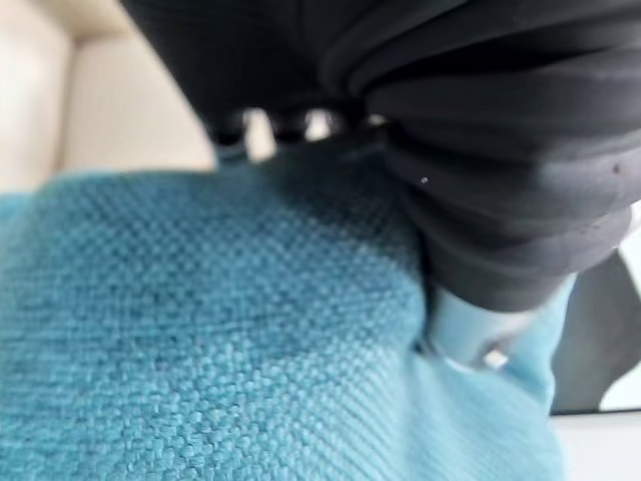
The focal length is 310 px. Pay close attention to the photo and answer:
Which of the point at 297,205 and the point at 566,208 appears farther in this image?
the point at 297,205

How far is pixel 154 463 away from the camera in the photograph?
6.2 centimetres

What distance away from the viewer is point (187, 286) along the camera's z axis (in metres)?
0.070

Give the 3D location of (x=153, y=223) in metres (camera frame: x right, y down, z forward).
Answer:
(-0.040, -0.008, 0.072)

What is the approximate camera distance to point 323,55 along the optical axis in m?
0.063

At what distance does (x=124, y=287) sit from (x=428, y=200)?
7.0cm

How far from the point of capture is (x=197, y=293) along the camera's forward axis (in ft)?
0.231

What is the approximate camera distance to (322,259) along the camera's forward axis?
7.5 centimetres

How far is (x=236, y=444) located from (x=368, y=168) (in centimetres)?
7.2

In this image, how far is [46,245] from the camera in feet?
0.225

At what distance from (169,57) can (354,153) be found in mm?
50

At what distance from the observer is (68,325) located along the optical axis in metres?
0.066

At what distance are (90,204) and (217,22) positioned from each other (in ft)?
0.159

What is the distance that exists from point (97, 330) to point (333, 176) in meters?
0.064

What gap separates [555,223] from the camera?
6.0 centimetres

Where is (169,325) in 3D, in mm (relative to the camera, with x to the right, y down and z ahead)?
(-34, 14, 68)

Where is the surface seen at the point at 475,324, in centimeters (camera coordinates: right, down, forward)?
(3.8, 1.7, 8.1)

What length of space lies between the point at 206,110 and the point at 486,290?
8.9 centimetres

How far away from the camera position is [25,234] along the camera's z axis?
0.226 ft
